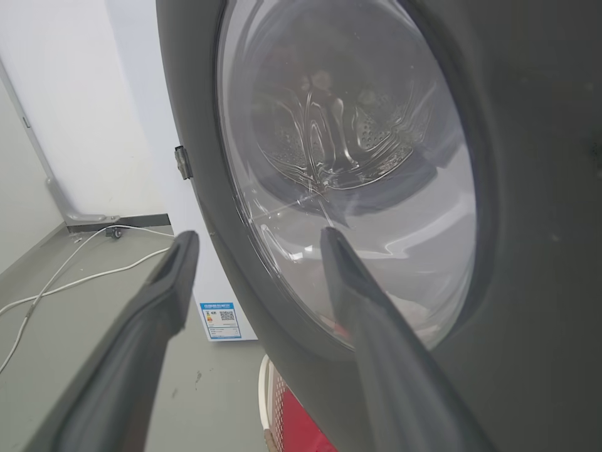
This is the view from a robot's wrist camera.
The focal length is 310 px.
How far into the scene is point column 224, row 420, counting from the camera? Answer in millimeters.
556 millimeters

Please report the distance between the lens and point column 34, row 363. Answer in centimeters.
68 centimeters

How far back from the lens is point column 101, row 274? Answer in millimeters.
951 millimeters

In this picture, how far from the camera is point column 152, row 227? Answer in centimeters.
118 centimeters

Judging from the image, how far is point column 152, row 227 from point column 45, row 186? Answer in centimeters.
40 centimeters

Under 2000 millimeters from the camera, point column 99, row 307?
Yep

